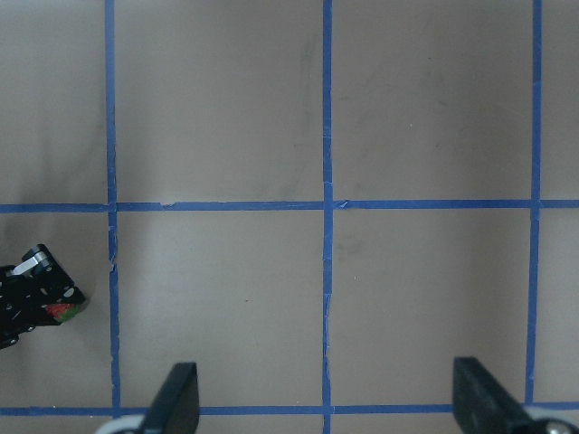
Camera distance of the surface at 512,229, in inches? Around 18.8 inches.
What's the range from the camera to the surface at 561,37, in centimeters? Around 46.5 centimeters.
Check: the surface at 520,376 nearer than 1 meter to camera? Yep.
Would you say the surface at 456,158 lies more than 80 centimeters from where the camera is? Nope.
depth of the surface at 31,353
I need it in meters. Around 0.480 meters.
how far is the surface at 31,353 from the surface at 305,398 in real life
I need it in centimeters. Around 31.9 centimeters.
